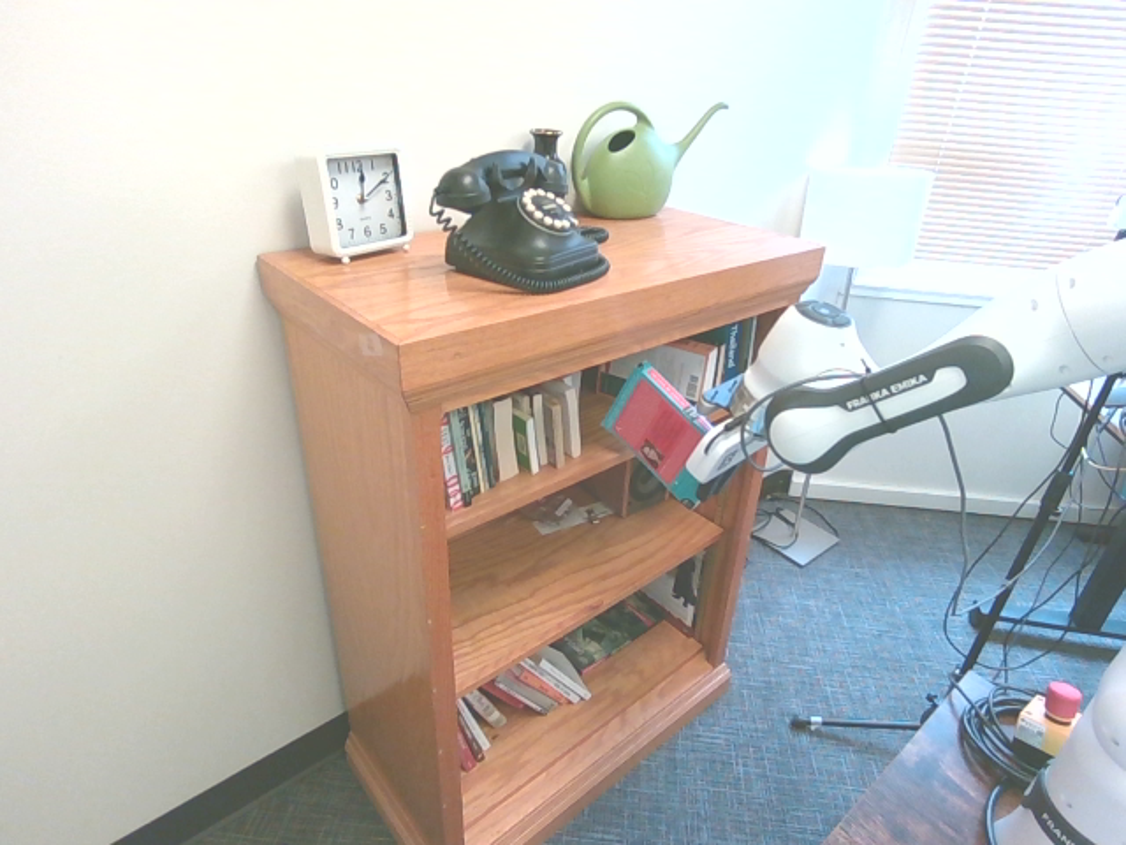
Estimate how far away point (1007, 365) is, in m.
0.633
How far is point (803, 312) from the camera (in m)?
0.822
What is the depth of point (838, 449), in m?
0.744
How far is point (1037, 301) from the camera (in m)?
0.628
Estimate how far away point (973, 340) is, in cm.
64.4
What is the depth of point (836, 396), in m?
0.731
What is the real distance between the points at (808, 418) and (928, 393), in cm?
11.9
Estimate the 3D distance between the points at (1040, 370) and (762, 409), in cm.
31.3
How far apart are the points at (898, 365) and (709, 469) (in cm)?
28.5
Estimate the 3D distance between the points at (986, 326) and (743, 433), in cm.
32.4
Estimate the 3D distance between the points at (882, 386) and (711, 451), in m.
0.251
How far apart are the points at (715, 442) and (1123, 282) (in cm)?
43.4
